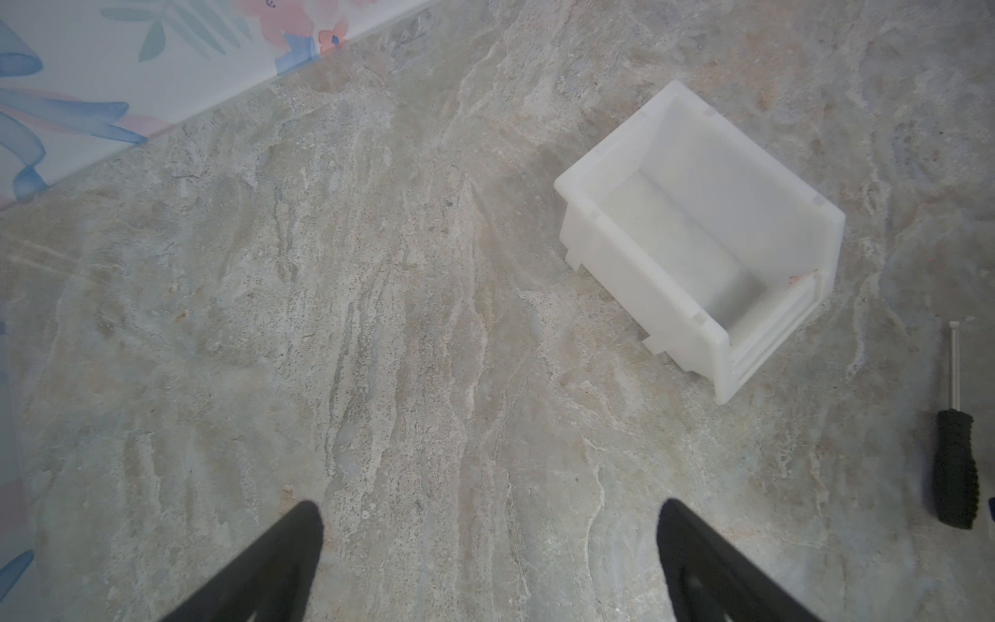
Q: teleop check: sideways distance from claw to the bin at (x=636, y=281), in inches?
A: right: 3.7
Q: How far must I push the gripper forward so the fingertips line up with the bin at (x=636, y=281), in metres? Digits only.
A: 0.151
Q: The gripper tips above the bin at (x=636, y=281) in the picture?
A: no
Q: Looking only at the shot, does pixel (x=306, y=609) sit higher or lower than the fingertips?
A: lower
